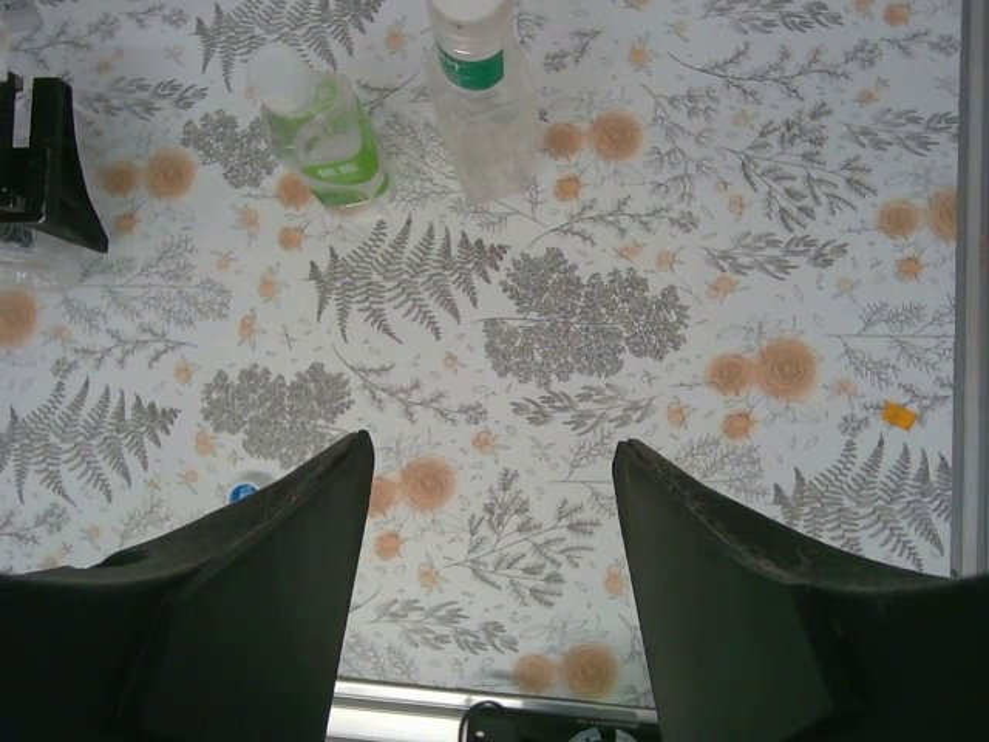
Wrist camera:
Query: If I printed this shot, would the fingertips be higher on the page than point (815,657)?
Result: Yes
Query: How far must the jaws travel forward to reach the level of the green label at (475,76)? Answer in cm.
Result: Roughly 23.7cm
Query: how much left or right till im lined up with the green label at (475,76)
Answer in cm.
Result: Left by 1.1cm
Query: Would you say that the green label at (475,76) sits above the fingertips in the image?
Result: Yes
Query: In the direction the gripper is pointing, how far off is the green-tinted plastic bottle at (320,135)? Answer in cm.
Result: Roughly 25.5cm
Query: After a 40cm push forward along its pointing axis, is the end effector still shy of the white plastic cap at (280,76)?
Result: No
